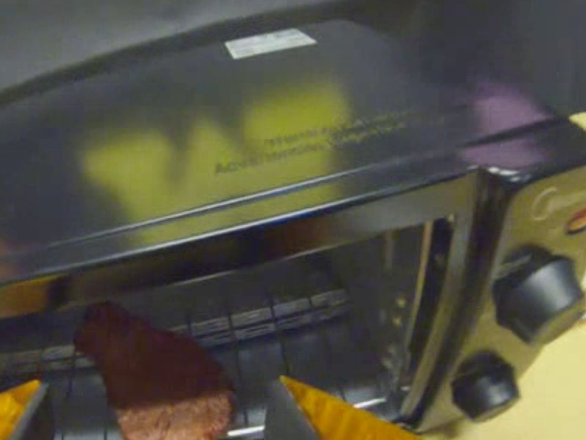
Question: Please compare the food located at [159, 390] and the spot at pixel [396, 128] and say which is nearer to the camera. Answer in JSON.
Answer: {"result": "spot at pixel [396, 128]"}

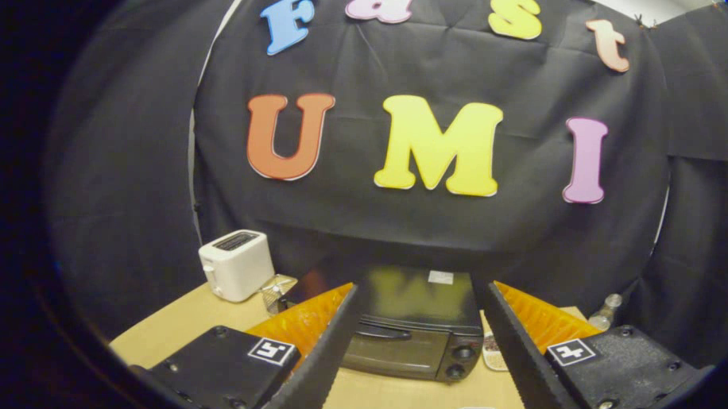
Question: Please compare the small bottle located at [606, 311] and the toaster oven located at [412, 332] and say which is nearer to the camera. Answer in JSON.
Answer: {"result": "toaster oven"}

